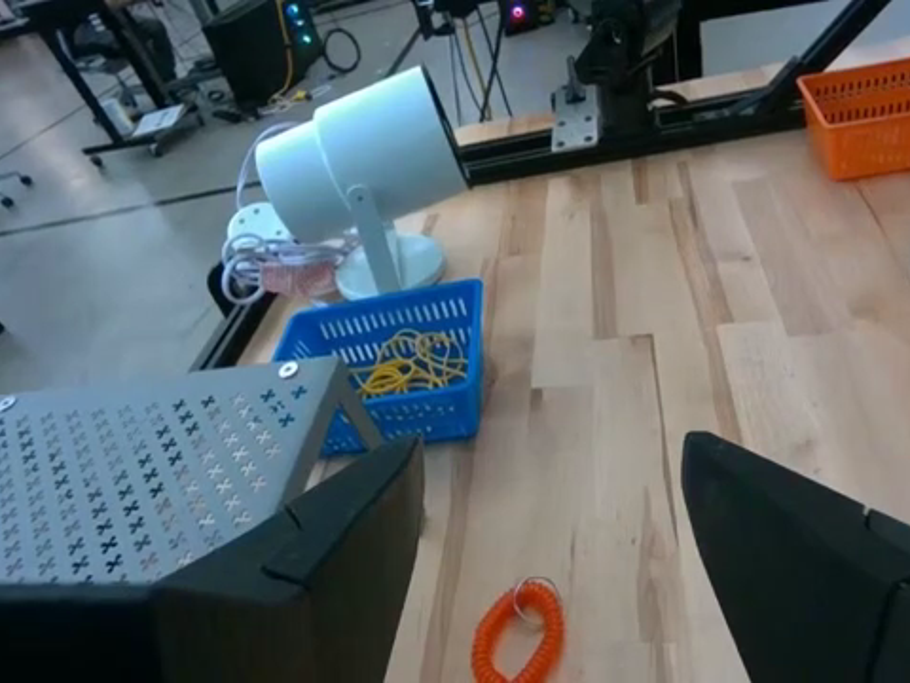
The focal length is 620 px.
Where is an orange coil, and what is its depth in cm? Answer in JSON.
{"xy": [535, 596], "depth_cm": 31.2}
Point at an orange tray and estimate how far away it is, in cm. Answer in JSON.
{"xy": [901, 116], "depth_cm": 48.2}
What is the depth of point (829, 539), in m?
0.068
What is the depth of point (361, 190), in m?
0.468
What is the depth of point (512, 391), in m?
0.436
